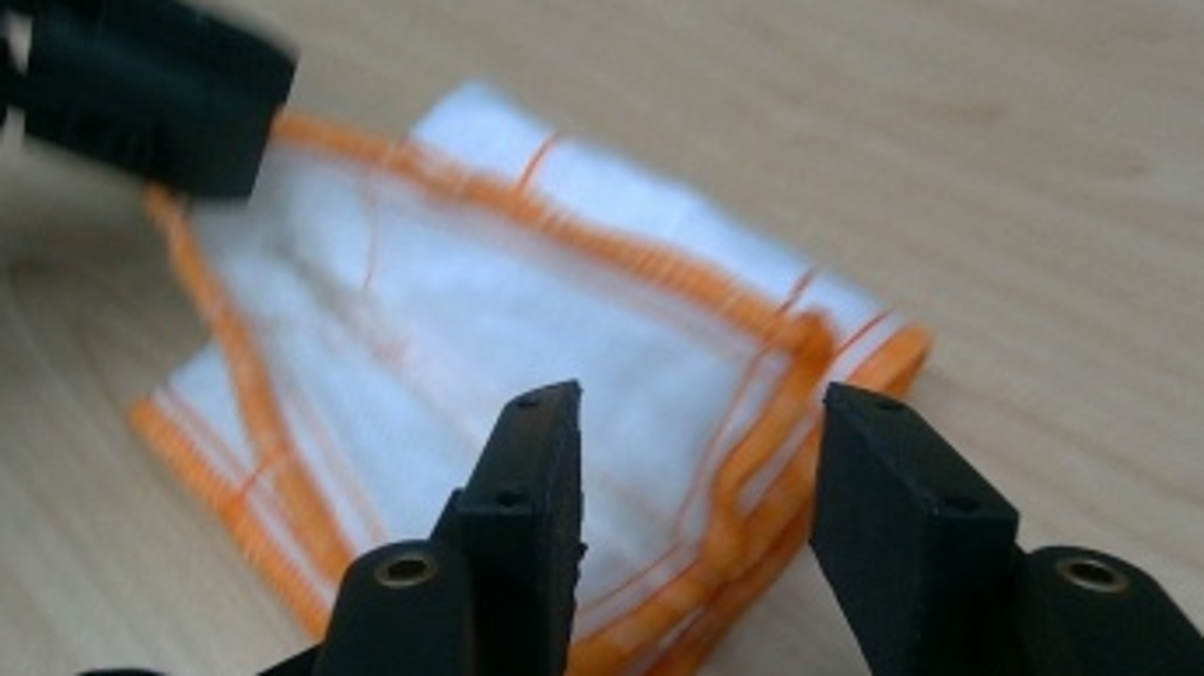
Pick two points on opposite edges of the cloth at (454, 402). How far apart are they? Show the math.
Physical size ≈ 12.9 cm
Opposite edges: (276, 590), (667, 178)
Apparent size = √((667 − 276)² + (590 − 178)²) = 568 px
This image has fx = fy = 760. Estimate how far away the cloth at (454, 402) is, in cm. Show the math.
Depth = focal length × physical size ÷ apparent size = 760 × 12.9 ÷ 568 = 17.3 cm
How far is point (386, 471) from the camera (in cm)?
16.6
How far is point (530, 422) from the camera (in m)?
0.093
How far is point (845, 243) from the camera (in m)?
0.209
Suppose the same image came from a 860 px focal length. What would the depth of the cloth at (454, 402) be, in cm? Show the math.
Depth = focal length × physical size ÷ apparent size = 860 × 12.9 ÷ 568 = 19.5 cm
